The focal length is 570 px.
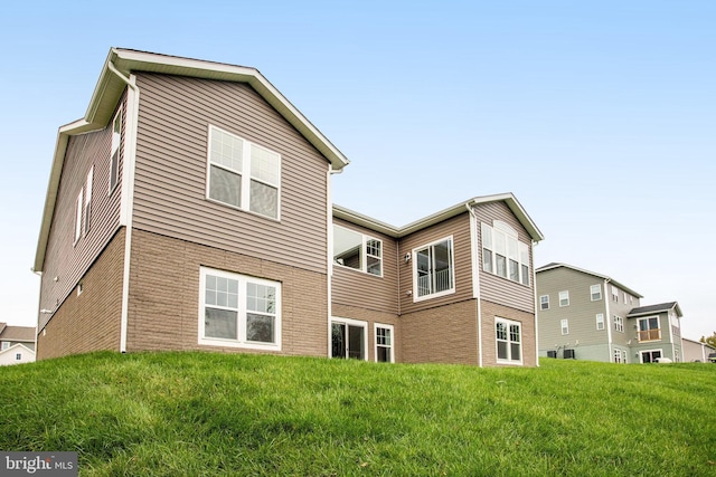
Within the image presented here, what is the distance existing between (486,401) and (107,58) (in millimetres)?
8723

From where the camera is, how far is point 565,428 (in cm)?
696

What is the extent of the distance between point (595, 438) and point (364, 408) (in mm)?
2794

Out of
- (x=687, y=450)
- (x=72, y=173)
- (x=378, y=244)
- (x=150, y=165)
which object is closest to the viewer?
(x=687, y=450)

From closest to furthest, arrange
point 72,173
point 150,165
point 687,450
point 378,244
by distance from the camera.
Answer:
point 687,450
point 150,165
point 72,173
point 378,244

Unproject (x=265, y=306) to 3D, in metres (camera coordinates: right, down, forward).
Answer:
(-1.92, 1.42, 11.78)

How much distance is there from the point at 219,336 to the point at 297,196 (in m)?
3.90

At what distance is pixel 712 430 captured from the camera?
7926 mm

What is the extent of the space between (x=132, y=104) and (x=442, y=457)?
329 inches

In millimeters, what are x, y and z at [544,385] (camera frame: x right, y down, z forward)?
(2998, 2376, 9109)

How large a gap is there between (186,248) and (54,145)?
857cm

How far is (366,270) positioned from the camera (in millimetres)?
18031

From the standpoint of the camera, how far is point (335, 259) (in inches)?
683

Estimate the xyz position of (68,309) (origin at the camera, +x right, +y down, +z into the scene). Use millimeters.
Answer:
(-7013, 1736, 13727)

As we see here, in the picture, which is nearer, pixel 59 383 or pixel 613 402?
pixel 59 383

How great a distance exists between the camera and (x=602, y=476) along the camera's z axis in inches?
223

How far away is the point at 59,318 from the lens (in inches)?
588

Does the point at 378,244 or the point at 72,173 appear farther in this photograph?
the point at 378,244

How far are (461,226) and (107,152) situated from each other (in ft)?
34.0

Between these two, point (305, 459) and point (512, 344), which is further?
point (512, 344)

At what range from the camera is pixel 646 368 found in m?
17.3

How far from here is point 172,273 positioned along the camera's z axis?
1030cm

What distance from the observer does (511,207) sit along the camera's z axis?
62.9 feet
